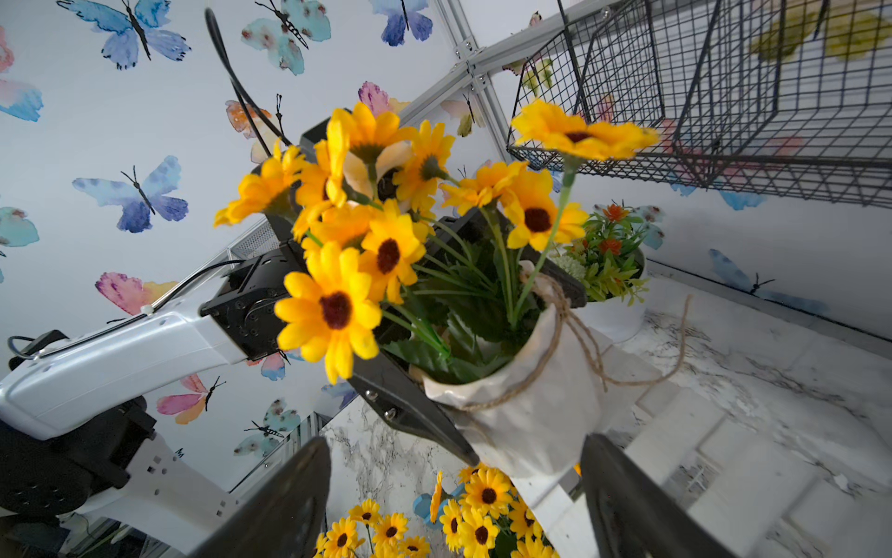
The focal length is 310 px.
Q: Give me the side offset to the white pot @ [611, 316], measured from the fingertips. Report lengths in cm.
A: right 22.8
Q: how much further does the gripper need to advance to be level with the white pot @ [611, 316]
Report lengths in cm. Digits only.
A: 31.2
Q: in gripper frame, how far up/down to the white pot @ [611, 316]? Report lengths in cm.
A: down 15.6
